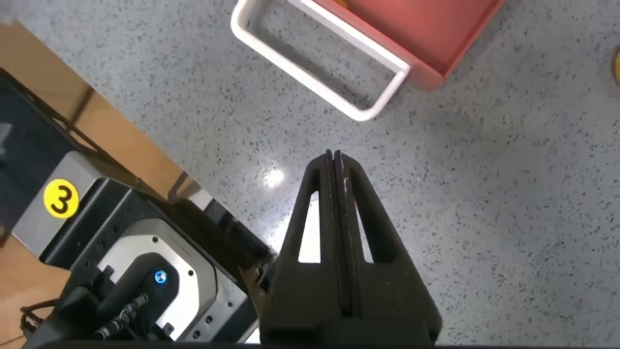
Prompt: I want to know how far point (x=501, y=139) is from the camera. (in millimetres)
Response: Its depth is about 264 mm.

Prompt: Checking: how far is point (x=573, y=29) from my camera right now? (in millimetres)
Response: Maybe 245 mm.

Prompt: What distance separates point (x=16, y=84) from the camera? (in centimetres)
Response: Point (x=16, y=84) sits about 41 cm away.

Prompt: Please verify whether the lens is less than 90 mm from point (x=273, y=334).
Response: yep

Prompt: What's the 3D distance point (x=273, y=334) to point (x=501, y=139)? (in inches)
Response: The distance is about 11 in.

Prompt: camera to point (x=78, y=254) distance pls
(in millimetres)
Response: Point (x=78, y=254) sits about 412 mm away.

